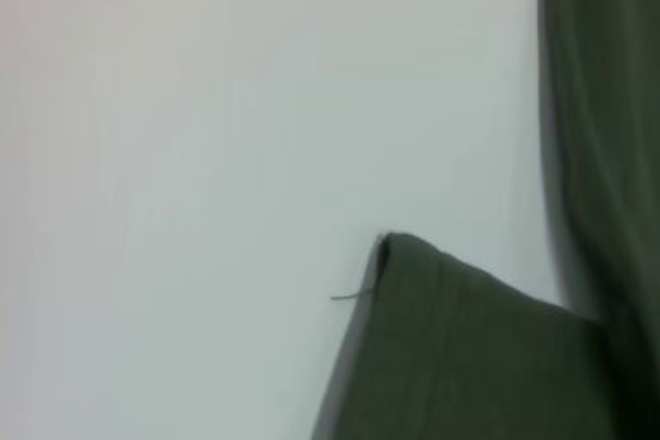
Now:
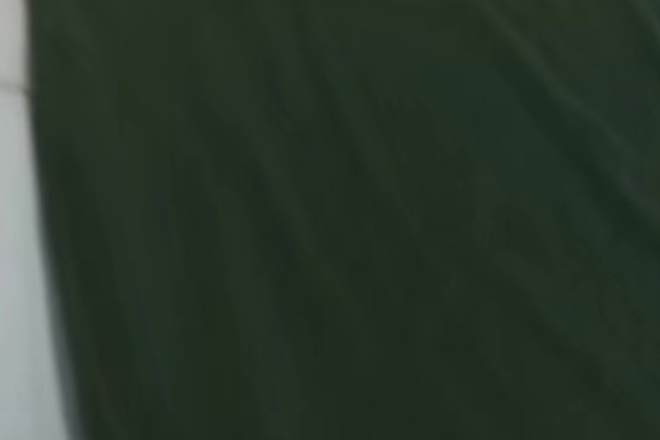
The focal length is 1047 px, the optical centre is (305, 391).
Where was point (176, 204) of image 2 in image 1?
[655, 18]
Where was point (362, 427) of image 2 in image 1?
out of view
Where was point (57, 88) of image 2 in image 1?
out of view
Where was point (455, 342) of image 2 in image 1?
out of view
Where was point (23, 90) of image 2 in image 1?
out of view
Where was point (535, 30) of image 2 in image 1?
out of view
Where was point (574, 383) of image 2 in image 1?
out of view
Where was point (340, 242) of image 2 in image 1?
out of view
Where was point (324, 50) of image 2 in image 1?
out of view
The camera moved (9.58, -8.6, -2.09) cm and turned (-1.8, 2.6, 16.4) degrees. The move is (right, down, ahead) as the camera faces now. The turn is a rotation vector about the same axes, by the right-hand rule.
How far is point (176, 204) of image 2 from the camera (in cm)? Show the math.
Match in image 1: (655, 18)
Lens distortion: small
Corrected for the turn = (655, 18) rotated by (1.8, -2.6, -16.4) degrees = (484, -92)
Shift in x = 484 - 176 = 308 px
Pixels from centre = 484 - 305 = 179 px
Depth = (focal length * move right - pixels from centre * move ahead) / shift = (1047 * 9.58 - 179 * (-2.09)) / 308 = (10030.26 - (-374.11)) / 308 = 10404.37 / 308 = 33.8 cm
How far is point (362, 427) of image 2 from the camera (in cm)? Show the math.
Match in image 1: out of view, so can't triangulate
Depth ~ 33.4 cm
